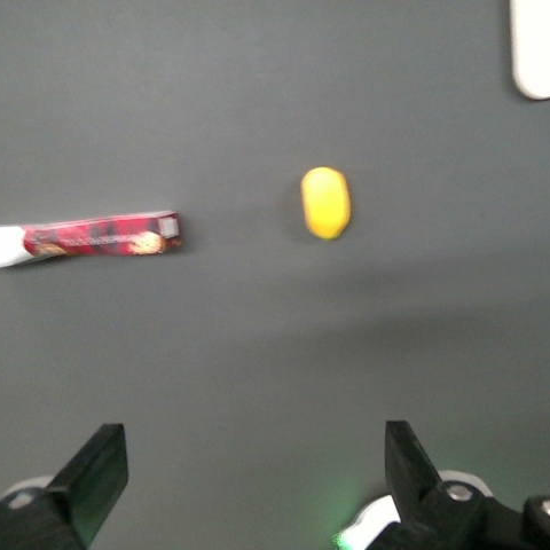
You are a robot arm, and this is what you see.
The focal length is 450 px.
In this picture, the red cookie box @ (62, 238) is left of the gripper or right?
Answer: Left.
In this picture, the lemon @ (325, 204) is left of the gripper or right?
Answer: Right.
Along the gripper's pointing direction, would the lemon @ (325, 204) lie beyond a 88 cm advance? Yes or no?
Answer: No.
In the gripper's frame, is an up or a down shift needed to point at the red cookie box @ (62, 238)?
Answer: Up.
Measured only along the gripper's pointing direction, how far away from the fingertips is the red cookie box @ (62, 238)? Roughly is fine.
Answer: About 37 cm.
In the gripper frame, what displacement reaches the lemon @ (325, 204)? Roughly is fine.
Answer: Right by 6 cm, then up by 8 cm, then forward by 37 cm.
